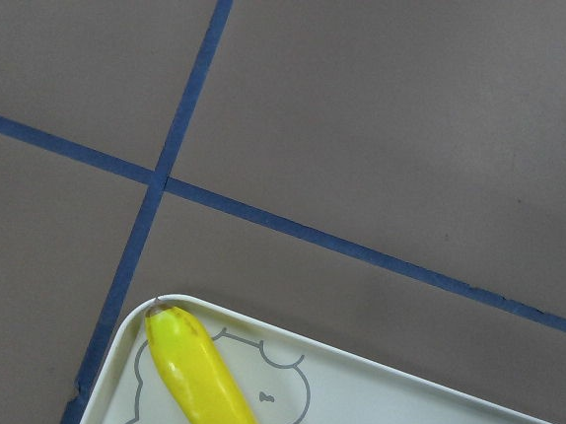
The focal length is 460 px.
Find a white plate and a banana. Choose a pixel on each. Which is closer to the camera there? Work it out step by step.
White plate: pixel (335, 411), depth: about 30.5 cm
Banana: pixel (197, 379), depth: about 25.4 cm
Compare the depths: 25.4 < 30.5
Answer: banana
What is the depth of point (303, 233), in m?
0.314
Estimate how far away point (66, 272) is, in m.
0.275
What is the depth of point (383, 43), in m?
0.343
